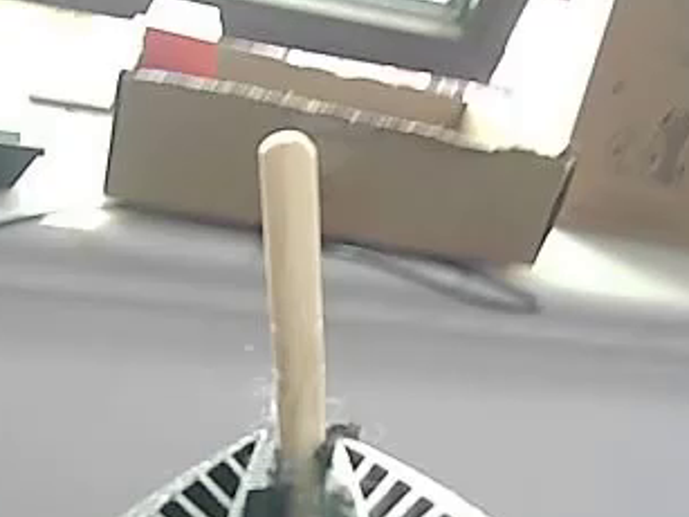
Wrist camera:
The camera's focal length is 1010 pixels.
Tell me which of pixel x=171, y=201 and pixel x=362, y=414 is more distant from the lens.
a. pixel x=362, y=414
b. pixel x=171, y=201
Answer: a.
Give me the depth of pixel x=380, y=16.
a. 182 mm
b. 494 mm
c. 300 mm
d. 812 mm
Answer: d.
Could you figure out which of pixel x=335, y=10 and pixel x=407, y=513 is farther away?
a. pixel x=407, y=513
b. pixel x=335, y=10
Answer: b.
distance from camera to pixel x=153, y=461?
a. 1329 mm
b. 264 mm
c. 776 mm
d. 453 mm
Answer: d.
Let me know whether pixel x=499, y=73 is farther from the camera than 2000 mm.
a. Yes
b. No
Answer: b.
